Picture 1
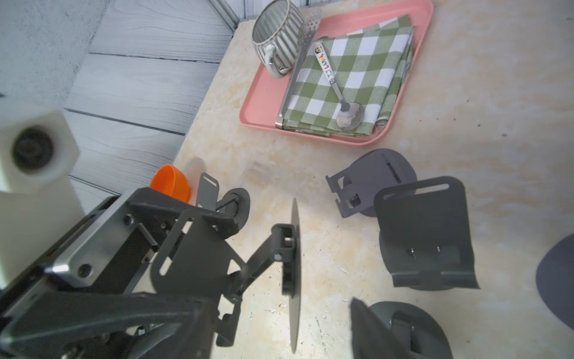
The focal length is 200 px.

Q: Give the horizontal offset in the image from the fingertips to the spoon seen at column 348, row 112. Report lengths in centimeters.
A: right by 9.1
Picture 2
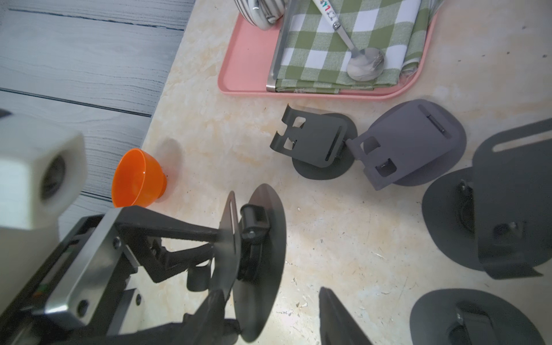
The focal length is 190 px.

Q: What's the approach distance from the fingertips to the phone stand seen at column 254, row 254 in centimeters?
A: 2.4
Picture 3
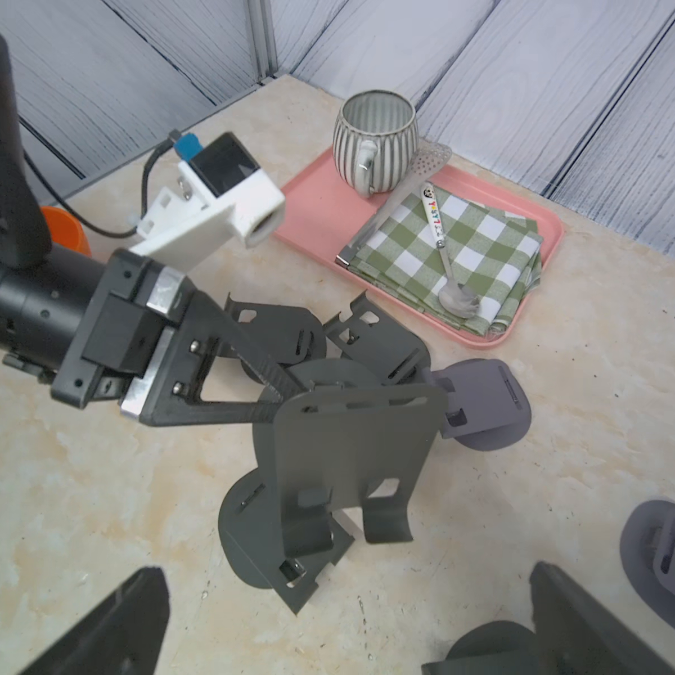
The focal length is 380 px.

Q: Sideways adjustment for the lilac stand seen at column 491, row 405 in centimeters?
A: right by 11.5
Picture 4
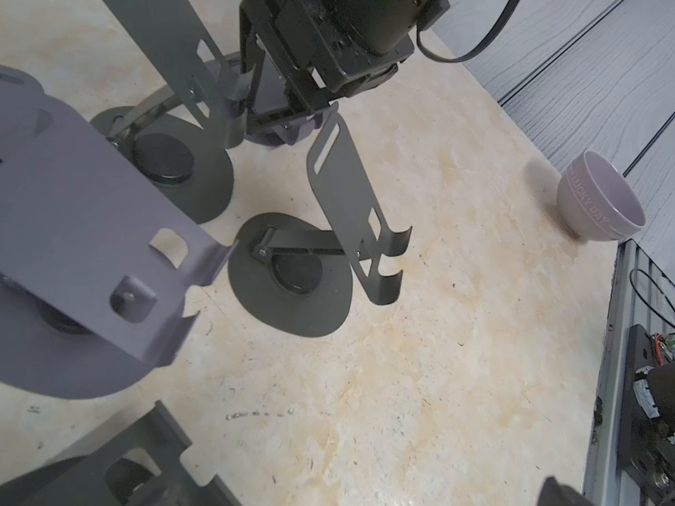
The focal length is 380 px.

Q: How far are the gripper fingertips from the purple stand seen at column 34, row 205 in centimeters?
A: 12.5
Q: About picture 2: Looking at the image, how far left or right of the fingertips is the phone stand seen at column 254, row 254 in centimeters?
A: left by 1.1
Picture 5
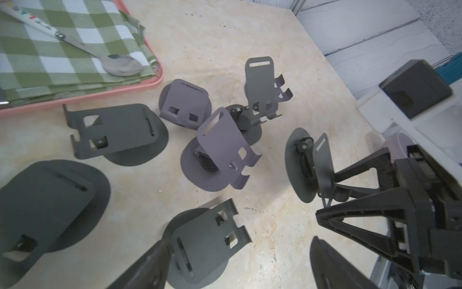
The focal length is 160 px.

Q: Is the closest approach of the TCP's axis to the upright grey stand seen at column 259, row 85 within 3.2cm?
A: nope
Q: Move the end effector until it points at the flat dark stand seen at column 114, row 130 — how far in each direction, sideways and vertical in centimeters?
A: left by 14.3 / up by 2.5
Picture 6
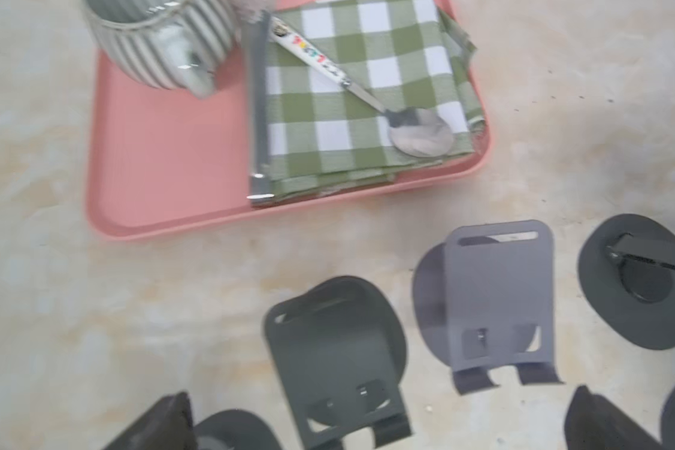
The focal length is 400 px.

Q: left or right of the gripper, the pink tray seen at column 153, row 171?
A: left
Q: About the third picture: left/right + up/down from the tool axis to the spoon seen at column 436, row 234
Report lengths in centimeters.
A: right by 8.9 / up by 1.8
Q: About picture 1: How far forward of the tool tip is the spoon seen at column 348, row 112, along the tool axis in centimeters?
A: 24.4
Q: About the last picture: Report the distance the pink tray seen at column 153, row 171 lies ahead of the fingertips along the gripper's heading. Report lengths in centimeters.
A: 21.1
